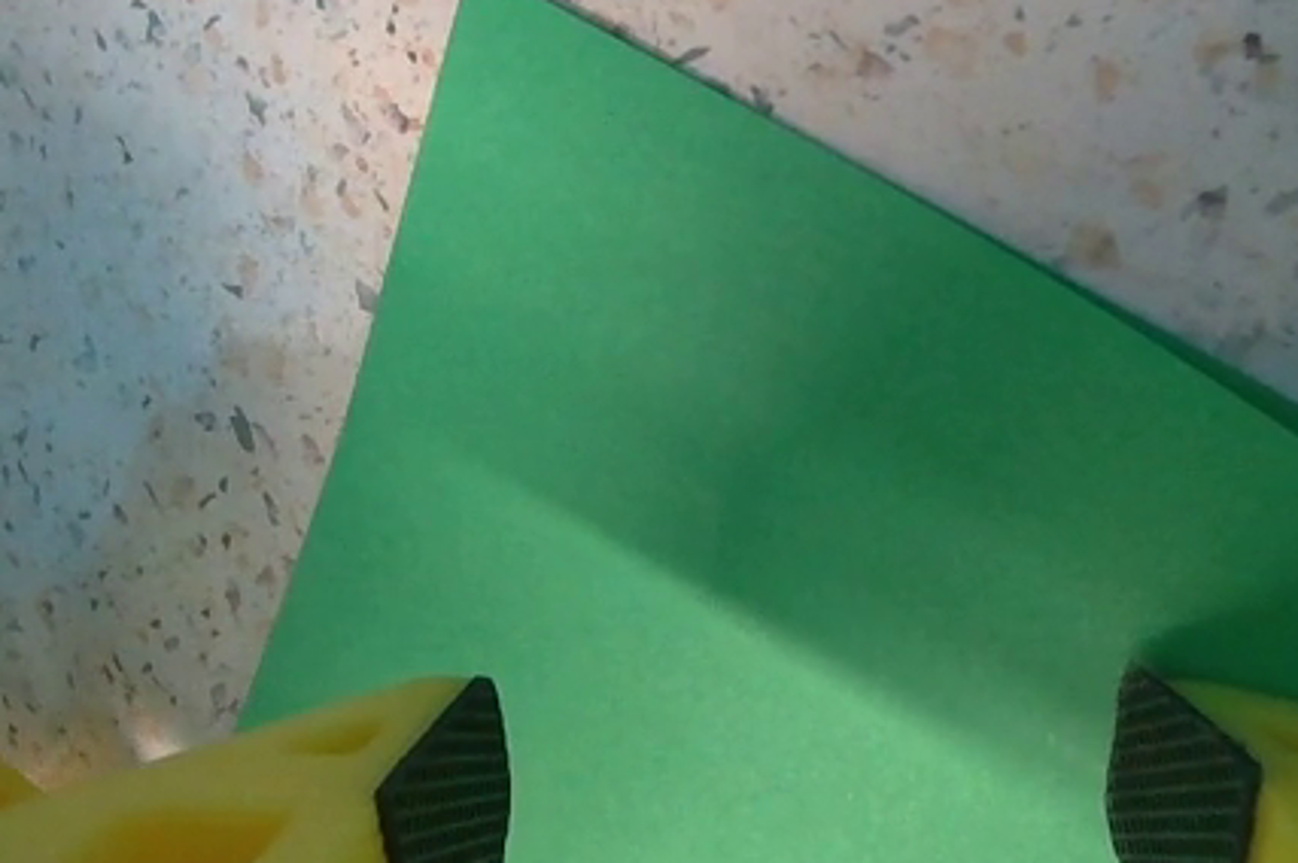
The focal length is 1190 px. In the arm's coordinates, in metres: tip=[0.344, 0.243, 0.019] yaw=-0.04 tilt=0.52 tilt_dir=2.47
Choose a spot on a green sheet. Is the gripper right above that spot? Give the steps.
Green sheet: at (807, 512)
Going straight down, the gripper lands at: (867, 680)
Gap right in the picture ≈ -0.005 m
Gap up in the picture ≈ 0.015 m
Picture right, in the arm's axes = (cos(yaw), sin(yaw)) = (cos(-0.04), sin(-0.04)) = (0.999, -0.040)
Picture up, in the arm's axes = (-sin(yaw), cos(yaw)) = (0.040, 0.999)
Move = gap right × picture right + gap up × picture up = -0.005 × (0.999, -0.040) + 0.015 × (0.040, 0.999) = (-0.004, 0.015) m
New position = tip + move = (0.344, 0.243) + (-0.004, 0.015) = (0.340, 0.258) m
Length of the move = √((-0.004)² + 0.015²) = 0.016 m
Lined up (within 0.02 m)? 0.016 < 0.02, so yes
